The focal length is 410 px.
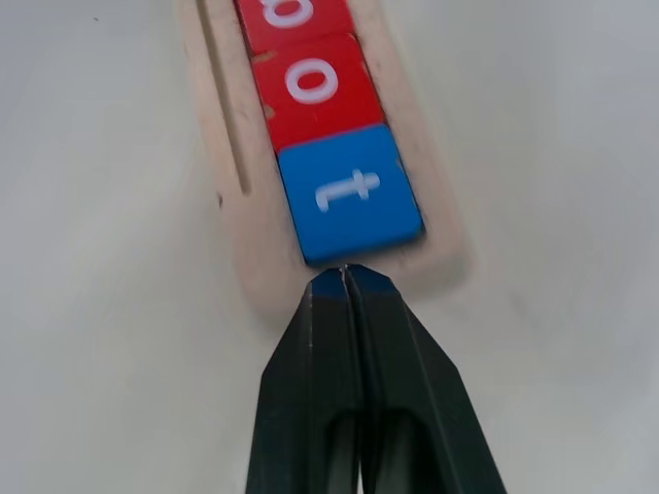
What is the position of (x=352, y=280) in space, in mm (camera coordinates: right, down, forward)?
(6, 7, 82)

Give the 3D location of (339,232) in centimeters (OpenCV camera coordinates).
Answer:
(0.4, -0.4, 9.9)

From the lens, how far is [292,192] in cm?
10.2

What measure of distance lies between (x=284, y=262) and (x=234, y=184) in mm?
25

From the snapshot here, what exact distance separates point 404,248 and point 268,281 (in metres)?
0.035

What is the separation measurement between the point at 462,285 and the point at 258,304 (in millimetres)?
54

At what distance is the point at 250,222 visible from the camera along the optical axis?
0.345 feet

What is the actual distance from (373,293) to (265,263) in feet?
0.119

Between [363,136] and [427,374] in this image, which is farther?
[363,136]

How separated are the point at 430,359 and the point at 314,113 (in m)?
0.071

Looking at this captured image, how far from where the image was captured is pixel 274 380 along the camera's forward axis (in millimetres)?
63

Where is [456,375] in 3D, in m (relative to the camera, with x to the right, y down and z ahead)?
(0.021, 0.021, 0.065)

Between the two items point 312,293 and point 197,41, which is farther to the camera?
point 197,41

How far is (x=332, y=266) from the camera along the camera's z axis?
98mm

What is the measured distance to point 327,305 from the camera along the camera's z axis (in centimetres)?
7.3

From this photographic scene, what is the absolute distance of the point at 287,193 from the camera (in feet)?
0.336

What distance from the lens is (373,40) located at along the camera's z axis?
11.7 cm

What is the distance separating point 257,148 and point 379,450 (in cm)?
7.9

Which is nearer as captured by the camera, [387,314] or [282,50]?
[387,314]

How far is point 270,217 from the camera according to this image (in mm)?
104

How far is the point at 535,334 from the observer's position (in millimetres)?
109
